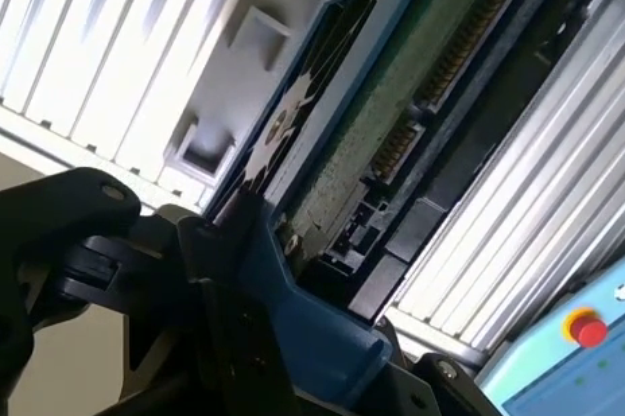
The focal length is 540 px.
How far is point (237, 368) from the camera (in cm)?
8.2
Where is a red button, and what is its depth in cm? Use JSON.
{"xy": [589, 329], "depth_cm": 48.4}
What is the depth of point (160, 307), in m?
0.113
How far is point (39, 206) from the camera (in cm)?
9.7
